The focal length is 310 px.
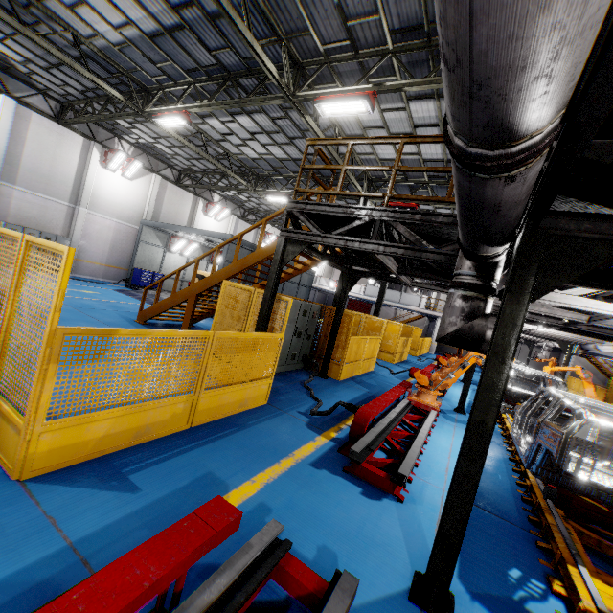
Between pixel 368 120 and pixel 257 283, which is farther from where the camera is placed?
pixel 368 120

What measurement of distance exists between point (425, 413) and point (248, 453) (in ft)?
18.2

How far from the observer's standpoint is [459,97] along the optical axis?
1210 mm

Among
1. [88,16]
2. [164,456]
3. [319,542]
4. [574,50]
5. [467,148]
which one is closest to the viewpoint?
[574,50]

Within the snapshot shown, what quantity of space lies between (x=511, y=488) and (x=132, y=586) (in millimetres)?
6129

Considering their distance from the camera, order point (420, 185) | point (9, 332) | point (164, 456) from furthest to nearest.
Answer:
1. point (420, 185)
2. point (164, 456)
3. point (9, 332)

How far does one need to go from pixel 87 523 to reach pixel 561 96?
4163 mm

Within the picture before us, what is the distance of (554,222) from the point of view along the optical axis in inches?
103

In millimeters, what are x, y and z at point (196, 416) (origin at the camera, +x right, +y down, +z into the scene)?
(-1691, 1691, 4727)

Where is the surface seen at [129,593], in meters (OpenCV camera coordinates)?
(-0.93, 1.51, 1.62)

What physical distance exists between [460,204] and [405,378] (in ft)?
39.9

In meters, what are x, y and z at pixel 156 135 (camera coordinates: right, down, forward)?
(-8.64, -9.86, 17.67)

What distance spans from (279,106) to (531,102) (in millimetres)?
12752

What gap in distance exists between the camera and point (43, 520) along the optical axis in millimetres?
2557

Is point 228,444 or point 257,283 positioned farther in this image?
point 257,283

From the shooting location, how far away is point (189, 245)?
2212 cm

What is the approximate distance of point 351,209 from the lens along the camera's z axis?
5637 mm

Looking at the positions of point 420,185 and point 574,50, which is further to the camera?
point 420,185

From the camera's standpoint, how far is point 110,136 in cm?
1877

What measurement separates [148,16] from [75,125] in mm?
11867

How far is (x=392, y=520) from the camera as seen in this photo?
12.2 ft

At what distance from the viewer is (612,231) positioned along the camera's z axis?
2.43 meters

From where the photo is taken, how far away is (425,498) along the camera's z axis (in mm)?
4379
